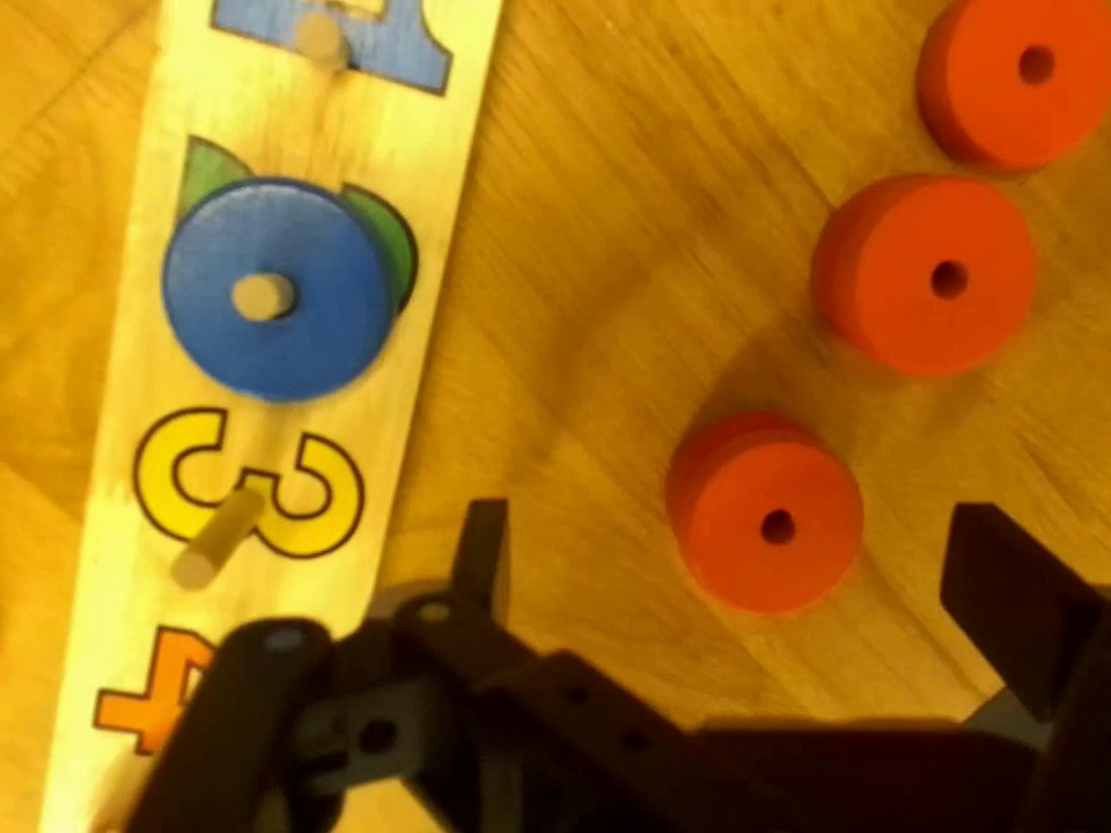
Query: Moving the center of a region of interest from the blue disc @ (273, 227) over to the round orange block @ (1018, 61), is the horizontal move to the left or right?
Result: right
Query: If the photo were read like a map with north at the top, which of the round orange block @ (1018, 61) or the blue disc @ (273, 227) would be further north?
Result: the round orange block
Query: From the camera's view, the space between the round orange block @ (1018, 61) and the blue disc @ (273, 227) lies on which side of the round orange block @ (1018, 61), right or left?
Result: left
